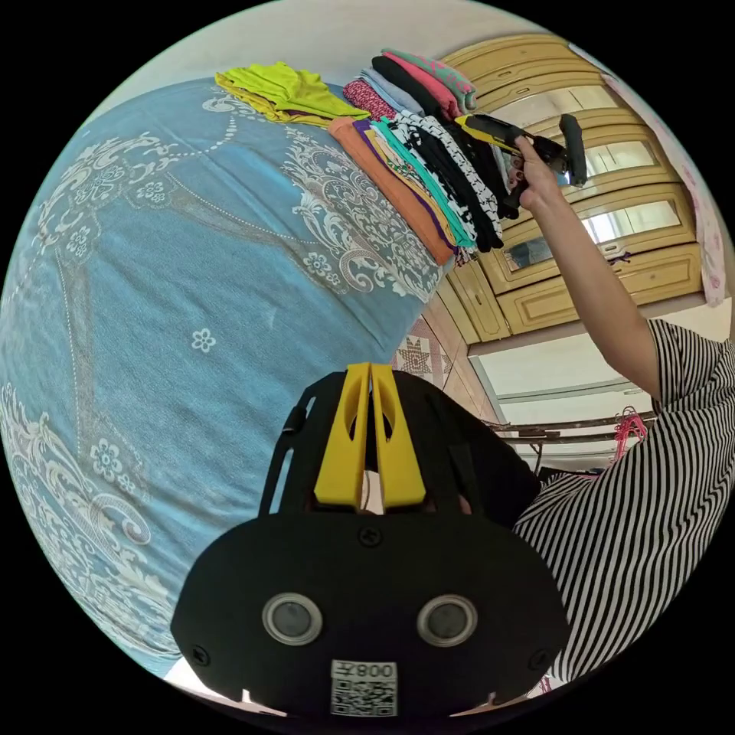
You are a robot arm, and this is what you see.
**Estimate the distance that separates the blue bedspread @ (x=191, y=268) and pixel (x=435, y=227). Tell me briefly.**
The vector from the blue bedspread @ (x=191, y=268) to pixel (x=435, y=227) has a length of 989 millimetres.

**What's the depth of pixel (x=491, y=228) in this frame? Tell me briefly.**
From where the picture was taken, pixel (x=491, y=228) is about 731 millimetres away.

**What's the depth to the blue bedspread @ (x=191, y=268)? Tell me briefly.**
Looking through the camera, the blue bedspread @ (x=191, y=268) is about 297 millimetres away.

